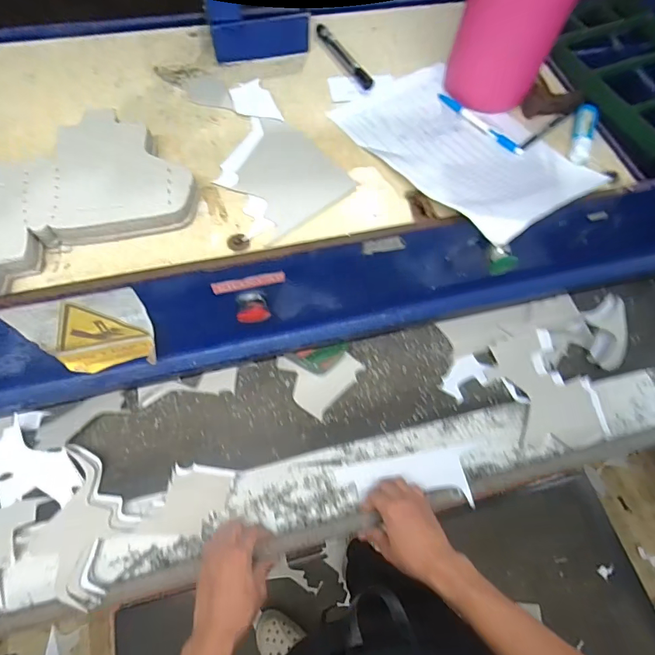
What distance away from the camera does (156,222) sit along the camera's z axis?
42.8 centimetres

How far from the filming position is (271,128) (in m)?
0.53

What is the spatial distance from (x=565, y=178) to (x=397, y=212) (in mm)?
218

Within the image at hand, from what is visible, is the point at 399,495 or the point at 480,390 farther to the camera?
the point at 480,390

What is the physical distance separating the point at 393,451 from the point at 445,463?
0.260 feet

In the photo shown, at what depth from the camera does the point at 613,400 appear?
711 mm

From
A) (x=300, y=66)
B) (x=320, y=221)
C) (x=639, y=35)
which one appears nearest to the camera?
(x=320, y=221)

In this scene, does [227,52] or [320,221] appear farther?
[227,52]

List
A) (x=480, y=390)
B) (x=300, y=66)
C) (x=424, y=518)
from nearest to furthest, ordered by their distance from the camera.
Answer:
(x=424, y=518)
(x=300, y=66)
(x=480, y=390)

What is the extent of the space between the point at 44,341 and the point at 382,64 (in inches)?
22.78

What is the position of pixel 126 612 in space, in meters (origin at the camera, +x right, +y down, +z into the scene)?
(-0.616, 0.872, 1.277)

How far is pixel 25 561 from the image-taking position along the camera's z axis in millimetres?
550

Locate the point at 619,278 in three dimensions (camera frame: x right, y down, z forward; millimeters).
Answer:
(548, -92, 783)

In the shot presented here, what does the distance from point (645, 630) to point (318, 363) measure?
1.47m

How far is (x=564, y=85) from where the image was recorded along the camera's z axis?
610 millimetres

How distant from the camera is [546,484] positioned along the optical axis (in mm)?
1451

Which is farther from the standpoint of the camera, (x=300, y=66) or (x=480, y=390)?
(x=480, y=390)

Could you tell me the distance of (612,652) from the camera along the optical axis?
124.6 centimetres

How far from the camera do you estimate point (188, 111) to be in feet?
1.75

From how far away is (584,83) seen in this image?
1.982 feet

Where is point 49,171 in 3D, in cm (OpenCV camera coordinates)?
(-29.1, -16.3, 43.6)

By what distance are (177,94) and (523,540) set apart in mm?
1551

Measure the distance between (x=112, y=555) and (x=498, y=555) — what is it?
124.1 cm
